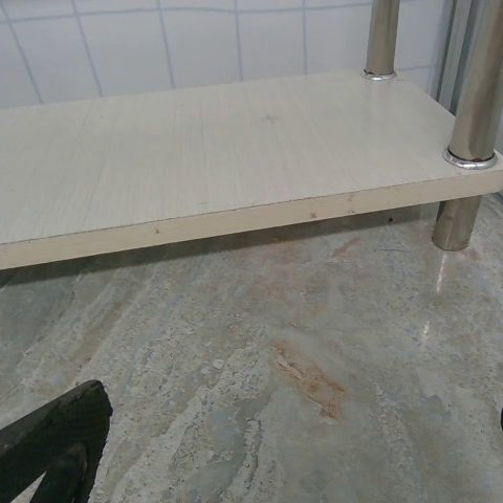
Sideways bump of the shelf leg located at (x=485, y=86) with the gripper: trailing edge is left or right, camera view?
Left.

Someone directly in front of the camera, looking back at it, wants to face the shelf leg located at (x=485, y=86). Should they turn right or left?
Left.

